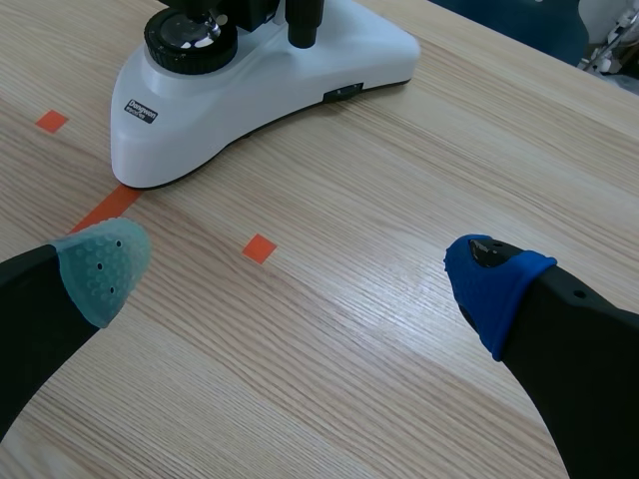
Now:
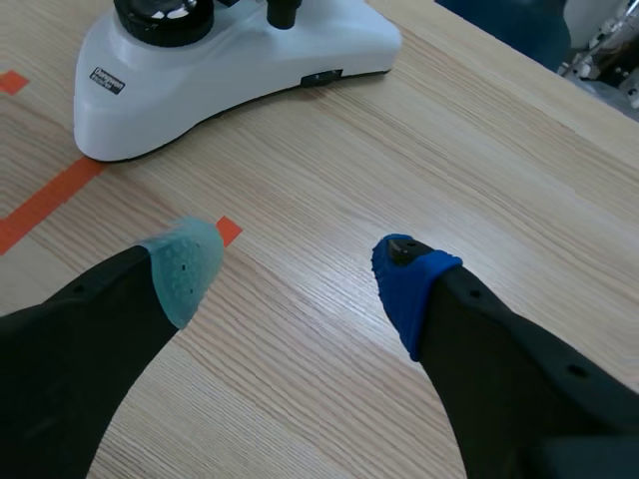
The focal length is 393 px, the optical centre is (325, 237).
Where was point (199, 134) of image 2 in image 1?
[228, 156]
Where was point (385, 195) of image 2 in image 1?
[416, 202]
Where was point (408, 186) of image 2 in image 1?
[438, 192]
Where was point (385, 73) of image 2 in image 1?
[405, 83]
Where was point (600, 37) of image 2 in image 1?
[618, 30]
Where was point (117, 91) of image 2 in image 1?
[150, 120]
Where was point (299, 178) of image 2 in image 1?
[328, 191]
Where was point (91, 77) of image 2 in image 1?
[126, 109]
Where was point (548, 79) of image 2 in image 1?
[572, 75]
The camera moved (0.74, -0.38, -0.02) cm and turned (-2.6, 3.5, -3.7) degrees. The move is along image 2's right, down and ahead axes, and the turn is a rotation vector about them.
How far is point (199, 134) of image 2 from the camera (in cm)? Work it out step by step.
In image 1: (228, 156)
Lens distortion: small
Without the rotation = (228, 156) rotated by (2.6, -3.5, 3.7) degrees = (207, 129)
Shift in x = 207 - 199 = 8 px, too small to triangulate
Depth by eye: about 32.7 cm
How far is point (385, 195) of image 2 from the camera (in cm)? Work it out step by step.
In image 1: (416, 202)
Lens distortion: small
Without the rotation = (416, 202) rotated by (2.6, -3.5, 3.7) degrees = (394, 190)
Shift in x = 394 - 385 = 9 px, too small to triangulate
Depth by eye: about 34.0 cm
